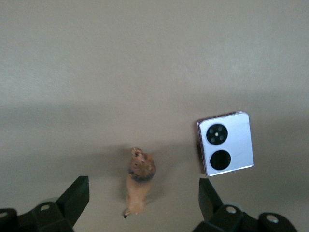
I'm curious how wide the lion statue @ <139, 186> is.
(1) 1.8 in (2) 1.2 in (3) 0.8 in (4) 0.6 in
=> 2
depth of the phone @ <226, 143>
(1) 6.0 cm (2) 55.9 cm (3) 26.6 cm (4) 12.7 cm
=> 3
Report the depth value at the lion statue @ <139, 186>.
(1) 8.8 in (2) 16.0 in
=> 1
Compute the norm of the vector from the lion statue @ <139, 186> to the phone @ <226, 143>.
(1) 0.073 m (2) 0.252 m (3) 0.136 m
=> 3
